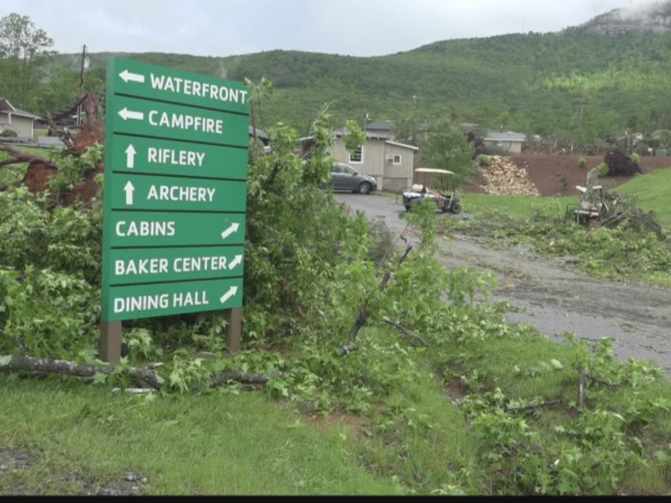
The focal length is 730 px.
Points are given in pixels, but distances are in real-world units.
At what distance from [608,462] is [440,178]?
118 ft

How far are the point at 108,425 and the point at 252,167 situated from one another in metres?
3.29

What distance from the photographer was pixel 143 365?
5719 mm

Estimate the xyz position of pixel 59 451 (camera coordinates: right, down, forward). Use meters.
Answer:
(-1.44, 1.05, 3.91)

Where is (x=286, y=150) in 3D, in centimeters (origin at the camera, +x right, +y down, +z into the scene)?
(-46, -96, 699)

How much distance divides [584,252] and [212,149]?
569 inches

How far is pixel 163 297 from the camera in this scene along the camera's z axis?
5775mm

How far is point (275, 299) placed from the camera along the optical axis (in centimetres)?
707

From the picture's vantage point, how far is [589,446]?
509cm

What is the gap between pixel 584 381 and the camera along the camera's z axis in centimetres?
633

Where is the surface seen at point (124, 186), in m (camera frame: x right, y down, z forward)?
(-1.53, -0.47, 5.40)

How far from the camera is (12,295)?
198 inches

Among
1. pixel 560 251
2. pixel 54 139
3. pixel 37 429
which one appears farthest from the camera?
pixel 54 139

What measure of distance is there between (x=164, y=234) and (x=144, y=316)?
2.11 ft

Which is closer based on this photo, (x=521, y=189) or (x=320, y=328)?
(x=320, y=328)

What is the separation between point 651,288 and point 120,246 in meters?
11.3

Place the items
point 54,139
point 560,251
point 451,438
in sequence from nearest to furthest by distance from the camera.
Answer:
point 451,438 < point 560,251 < point 54,139

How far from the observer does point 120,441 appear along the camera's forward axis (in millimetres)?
4179

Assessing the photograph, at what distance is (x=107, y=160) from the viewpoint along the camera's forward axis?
5.32 m

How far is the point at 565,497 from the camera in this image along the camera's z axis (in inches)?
179

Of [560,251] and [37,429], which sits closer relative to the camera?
[37,429]

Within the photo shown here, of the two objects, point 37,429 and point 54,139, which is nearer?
point 37,429

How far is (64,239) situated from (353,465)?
3.50 m
